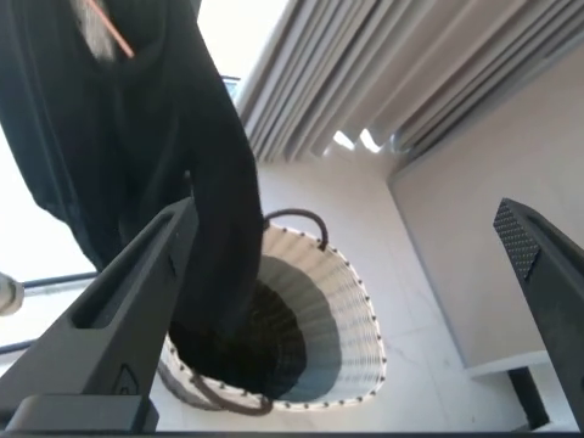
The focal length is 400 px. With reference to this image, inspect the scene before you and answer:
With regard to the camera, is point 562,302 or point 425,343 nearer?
point 562,302

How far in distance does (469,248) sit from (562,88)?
1.729 ft

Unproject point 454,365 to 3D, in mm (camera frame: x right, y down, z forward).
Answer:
(549, 495, 1283)

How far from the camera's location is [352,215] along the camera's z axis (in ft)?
4.54

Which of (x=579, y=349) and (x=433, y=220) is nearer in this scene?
(x=579, y=349)

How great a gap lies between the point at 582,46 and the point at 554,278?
1.14 metres

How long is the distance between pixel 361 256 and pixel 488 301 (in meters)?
0.42

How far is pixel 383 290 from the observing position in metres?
1.31

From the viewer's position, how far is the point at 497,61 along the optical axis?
1.15 m

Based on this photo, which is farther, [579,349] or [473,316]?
[473,316]

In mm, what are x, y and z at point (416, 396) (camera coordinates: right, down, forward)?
(394, 557, 1203)

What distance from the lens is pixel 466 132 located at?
123.6 cm

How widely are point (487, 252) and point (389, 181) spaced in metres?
0.47

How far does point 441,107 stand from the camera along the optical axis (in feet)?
4.28

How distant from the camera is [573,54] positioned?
972mm

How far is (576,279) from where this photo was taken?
133 millimetres

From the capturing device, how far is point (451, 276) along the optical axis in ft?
4.24

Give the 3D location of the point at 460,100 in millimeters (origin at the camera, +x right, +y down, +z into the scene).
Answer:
(562, -394, 1269)

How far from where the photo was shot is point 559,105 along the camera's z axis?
3.274 feet

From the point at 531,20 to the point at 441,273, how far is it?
31.76 inches

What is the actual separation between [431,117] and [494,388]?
0.96 meters
